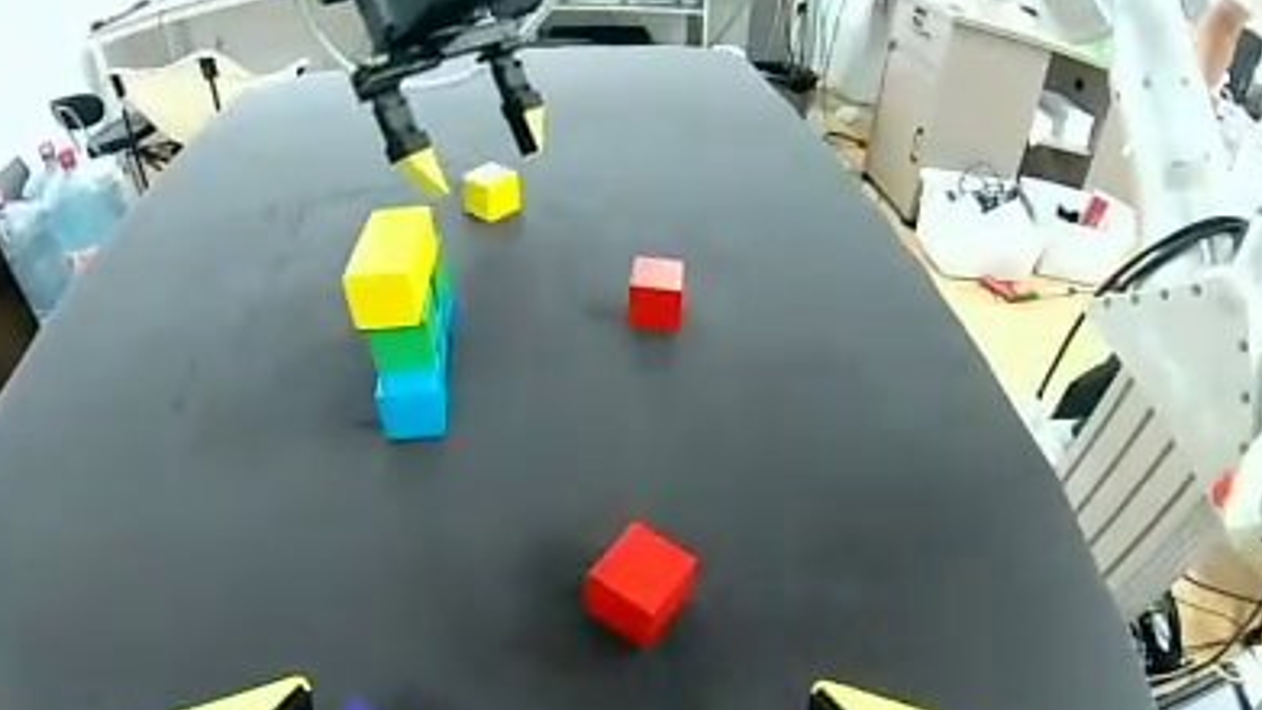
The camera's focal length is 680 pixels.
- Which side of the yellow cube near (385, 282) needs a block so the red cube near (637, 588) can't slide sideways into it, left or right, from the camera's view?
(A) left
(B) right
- B
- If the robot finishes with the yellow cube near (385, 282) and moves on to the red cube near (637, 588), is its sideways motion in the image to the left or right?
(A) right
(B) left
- A
